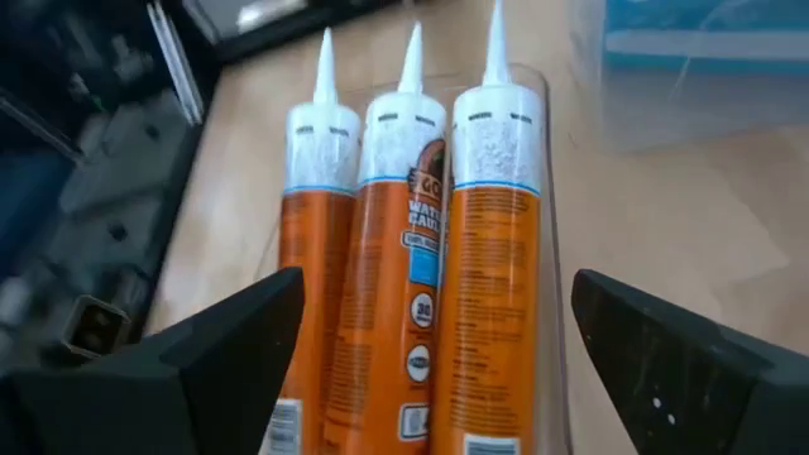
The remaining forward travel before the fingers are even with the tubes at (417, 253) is eighty-eight millimetres.
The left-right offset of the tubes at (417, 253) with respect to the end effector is four millimetres to the left.
